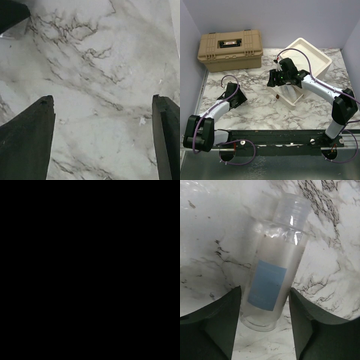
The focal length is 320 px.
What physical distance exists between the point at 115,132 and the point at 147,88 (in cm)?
6.0

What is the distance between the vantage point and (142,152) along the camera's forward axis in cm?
31.4

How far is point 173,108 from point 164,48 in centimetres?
17.2

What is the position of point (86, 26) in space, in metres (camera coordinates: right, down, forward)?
(-0.003, -0.065, 0.321)

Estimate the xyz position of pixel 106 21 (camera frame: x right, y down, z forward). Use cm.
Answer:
(1.7, -6.8, 30.8)

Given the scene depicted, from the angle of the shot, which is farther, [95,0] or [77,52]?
[77,52]

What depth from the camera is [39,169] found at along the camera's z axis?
12.3 cm

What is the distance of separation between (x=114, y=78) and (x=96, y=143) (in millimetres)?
74

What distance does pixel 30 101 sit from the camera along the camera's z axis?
38.0cm

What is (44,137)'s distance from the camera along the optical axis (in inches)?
5.25

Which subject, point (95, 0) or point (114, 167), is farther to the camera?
point (114, 167)

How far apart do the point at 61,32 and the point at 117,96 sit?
9.1cm

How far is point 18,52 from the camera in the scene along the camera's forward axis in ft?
1.234

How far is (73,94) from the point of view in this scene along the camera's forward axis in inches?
13.59

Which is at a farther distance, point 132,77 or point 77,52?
point 77,52

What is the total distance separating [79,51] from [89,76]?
2.8 centimetres

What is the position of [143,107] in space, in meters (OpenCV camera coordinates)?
(0.051, 0.017, 0.305)

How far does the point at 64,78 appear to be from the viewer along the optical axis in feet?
1.139

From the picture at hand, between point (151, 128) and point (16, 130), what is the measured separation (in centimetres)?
21.8

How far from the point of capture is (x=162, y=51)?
283 mm

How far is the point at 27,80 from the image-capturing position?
37.6 centimetres
